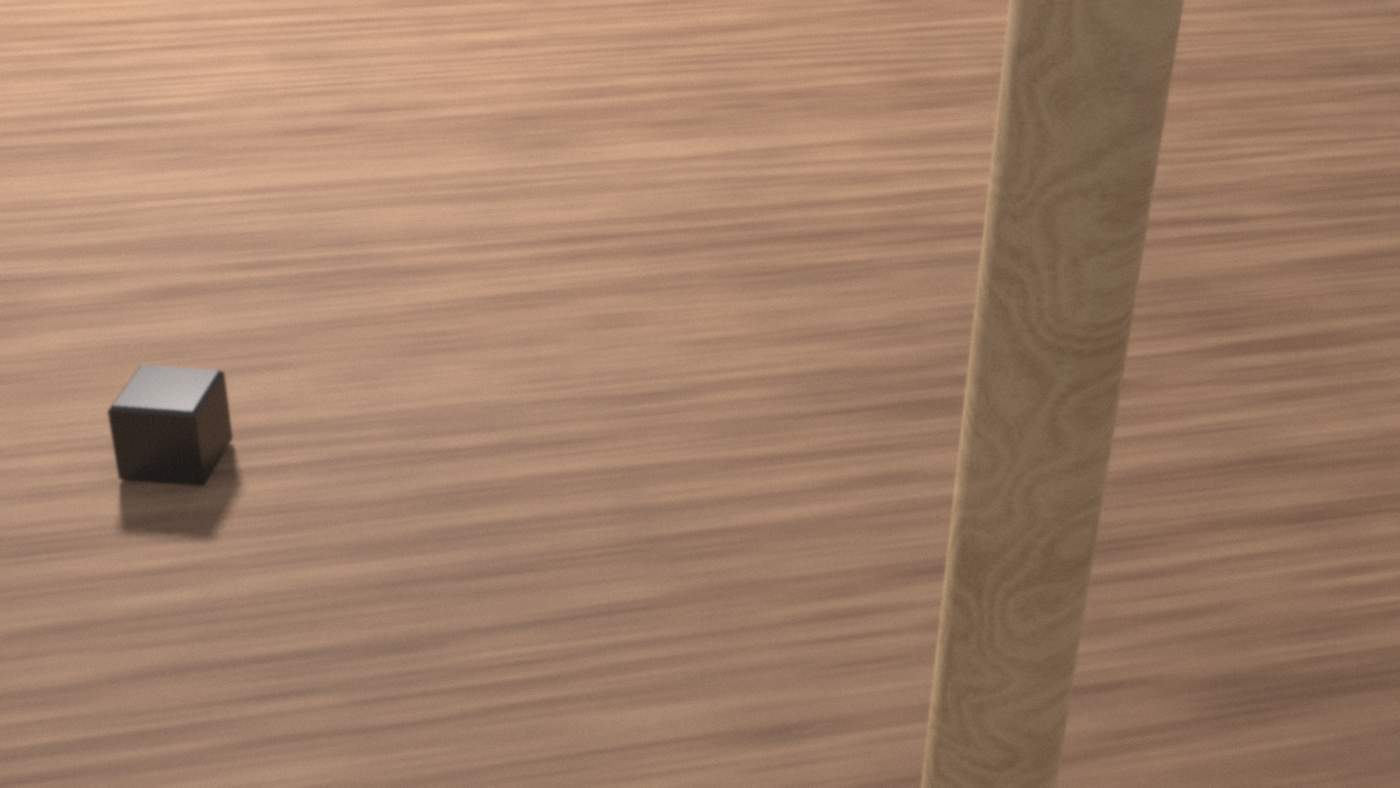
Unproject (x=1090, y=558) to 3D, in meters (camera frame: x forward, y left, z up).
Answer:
(0.296, -0.063, -0.026)

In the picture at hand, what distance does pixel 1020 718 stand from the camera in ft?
1.00

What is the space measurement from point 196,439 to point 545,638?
0.435 ft

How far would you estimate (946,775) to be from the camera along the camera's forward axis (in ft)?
1.04

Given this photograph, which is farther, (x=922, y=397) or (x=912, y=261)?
(x=912, y=261)

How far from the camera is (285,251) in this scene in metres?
0.71

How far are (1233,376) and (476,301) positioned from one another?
27.3 cm

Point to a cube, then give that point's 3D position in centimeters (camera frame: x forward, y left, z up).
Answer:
(170,425), at (56.1, 16.1, -1.0)

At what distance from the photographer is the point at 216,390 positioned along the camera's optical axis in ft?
1.89

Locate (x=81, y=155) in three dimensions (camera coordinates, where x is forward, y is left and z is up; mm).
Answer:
(786, 263, 101)

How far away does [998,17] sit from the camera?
0.96m

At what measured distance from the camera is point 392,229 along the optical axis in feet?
2.40

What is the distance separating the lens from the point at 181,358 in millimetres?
640

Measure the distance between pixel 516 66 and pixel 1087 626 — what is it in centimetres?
47.1

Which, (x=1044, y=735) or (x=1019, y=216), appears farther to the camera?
(x=1044, y=735)

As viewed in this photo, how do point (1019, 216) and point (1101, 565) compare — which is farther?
point (1101, 565)

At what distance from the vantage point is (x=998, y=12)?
38.20 inches

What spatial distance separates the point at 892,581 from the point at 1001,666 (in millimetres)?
238
